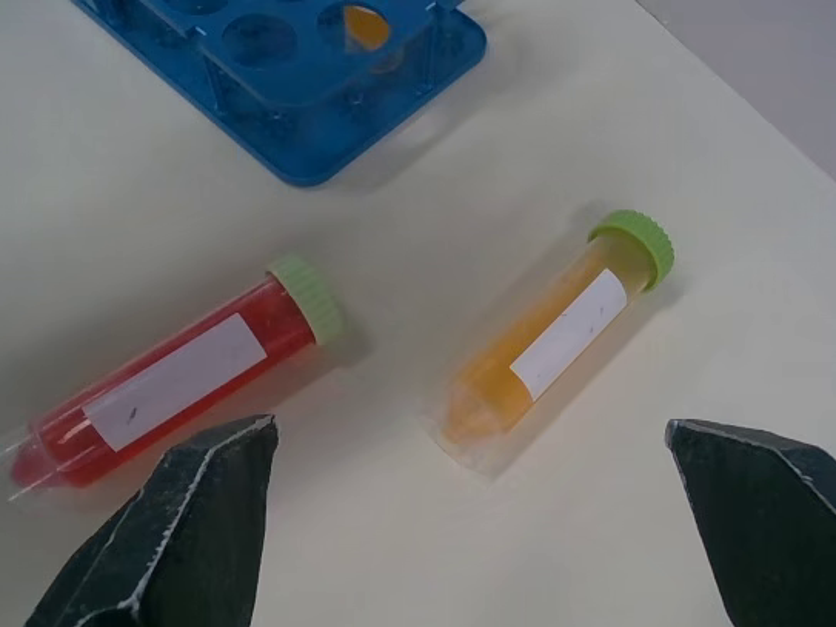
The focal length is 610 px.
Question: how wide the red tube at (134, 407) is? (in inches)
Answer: 1.0 in

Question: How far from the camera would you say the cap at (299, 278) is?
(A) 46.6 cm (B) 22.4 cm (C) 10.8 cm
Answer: B

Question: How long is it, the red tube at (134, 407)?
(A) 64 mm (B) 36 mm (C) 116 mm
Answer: C

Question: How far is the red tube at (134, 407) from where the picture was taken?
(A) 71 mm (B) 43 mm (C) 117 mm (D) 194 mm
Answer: D

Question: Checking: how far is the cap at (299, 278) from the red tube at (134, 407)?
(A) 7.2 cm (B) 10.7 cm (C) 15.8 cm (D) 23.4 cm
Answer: A

